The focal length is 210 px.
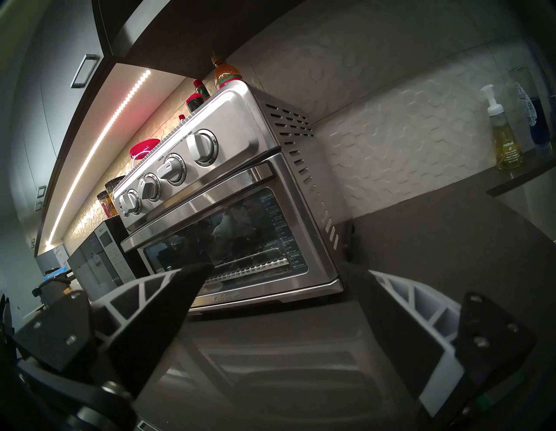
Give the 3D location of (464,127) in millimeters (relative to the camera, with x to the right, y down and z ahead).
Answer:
(472, -207, 444)

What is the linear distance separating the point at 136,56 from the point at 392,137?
0.656 metres

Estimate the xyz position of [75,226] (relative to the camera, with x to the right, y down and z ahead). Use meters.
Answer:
(-1.598, 0.129, 1.443)

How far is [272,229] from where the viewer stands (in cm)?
29.7

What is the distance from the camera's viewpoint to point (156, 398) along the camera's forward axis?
0.260m

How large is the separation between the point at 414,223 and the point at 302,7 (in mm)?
617

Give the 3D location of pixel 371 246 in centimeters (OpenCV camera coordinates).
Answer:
(20.1, 7.5, 42.7)

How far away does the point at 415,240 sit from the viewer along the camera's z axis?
0.370 meters

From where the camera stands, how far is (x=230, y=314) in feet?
1.408

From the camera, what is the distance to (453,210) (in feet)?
1.284

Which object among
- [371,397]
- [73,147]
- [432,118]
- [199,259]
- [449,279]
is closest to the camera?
[371,397]

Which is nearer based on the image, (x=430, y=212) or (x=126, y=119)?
(x=430, y=212)

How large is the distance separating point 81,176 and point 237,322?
3.489 feet

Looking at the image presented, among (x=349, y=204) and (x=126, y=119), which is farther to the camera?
(x=126, y=119)

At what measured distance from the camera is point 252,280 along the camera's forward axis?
1.120 ft

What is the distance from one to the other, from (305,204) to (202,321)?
0.373m

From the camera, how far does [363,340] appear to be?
23.3 centimetres

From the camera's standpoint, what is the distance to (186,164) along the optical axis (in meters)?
0.309

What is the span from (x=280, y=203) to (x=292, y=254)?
0.252ft

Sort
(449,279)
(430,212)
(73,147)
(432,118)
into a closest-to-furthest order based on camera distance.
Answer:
(449,279) < (430,212) < (432,118) < (73,147)

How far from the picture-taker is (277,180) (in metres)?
0.270

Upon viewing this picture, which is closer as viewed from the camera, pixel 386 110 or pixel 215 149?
pixel 215 149

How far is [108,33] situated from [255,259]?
59.8 centimetres
